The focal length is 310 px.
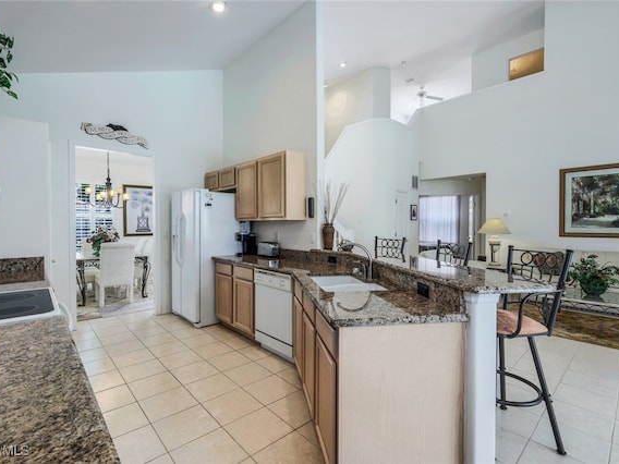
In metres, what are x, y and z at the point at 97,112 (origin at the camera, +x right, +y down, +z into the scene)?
(-2.76, -1.55, 3.97)

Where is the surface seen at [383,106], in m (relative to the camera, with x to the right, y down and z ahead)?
(1.71, -2.93, 7.25)

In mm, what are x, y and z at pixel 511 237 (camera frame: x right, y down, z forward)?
(3666, 111, 5704)

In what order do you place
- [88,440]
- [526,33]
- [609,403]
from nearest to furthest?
[88,440] < [609,403] < [526,33]

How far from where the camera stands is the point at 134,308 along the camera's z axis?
477 centimetres

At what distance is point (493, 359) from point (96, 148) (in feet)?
15.6

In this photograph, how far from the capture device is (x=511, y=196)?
18.7ft

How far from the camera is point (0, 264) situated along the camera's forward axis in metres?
2.45

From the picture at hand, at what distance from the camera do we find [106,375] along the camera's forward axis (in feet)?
8.85

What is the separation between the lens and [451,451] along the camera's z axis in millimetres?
1475

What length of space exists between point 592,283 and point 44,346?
4.78 meters

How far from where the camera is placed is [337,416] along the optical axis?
1407mm

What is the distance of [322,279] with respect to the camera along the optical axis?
2.63m

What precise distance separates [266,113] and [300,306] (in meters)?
2.86

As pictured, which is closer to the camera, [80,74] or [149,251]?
[80,74]

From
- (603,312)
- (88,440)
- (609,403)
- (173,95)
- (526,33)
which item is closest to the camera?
(88,440)

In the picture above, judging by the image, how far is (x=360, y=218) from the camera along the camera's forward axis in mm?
6592

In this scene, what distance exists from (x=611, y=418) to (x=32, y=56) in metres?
5.86

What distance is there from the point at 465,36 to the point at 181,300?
690 cm

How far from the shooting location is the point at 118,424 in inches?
80.5

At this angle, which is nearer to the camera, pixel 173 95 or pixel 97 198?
pixel 173 95

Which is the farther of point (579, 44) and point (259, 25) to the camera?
point (579, 44)

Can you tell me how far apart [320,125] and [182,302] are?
293 centimetres
